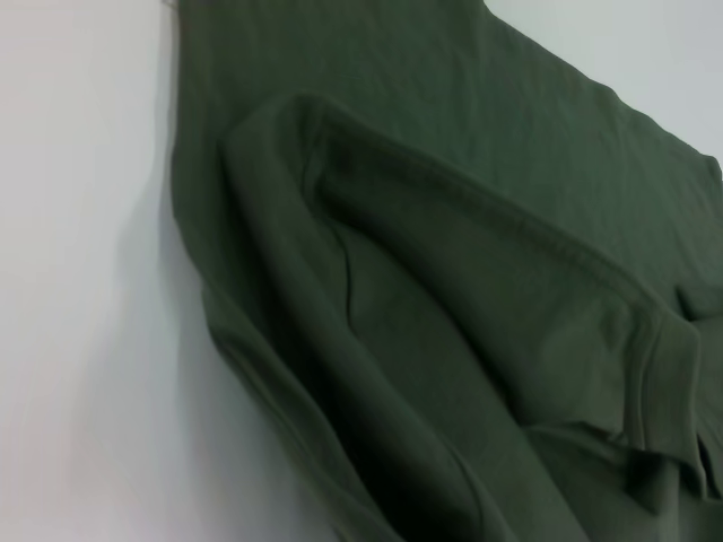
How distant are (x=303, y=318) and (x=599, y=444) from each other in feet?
0.57

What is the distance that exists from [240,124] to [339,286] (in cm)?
7.5

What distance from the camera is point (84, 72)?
0.25 metres

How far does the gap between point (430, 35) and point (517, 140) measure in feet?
0.27

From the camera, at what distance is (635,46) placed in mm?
631

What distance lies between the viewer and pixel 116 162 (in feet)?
0.79

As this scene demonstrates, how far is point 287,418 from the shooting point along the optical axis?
0.23m

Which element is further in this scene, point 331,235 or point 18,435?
point 331,235

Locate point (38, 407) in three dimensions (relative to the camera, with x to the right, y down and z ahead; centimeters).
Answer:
(-8.8, 3.7, 19.4)

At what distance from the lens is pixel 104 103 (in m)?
0.25

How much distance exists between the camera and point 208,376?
0.23 m

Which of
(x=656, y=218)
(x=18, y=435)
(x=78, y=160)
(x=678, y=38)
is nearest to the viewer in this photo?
(x=18, y=435)

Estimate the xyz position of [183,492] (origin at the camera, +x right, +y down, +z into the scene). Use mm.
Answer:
(-52, 66, 210)

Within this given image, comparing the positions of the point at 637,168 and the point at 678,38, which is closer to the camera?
the point at 637,168

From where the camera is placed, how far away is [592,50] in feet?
1.84

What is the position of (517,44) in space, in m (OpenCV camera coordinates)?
(0.111, -0.156, 0.468)

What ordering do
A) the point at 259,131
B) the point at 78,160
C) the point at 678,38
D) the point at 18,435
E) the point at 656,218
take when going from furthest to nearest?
the point at 678,38, the point at 656,218, the point at 259,131, the point at 78,160, the point at 18,435

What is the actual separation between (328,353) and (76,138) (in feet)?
0.37

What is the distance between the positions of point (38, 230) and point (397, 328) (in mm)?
142

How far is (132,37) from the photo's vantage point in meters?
0.27

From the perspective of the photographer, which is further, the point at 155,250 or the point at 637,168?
the point at 637,168

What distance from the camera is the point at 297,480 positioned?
236mm

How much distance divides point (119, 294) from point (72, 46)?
0.10 meters
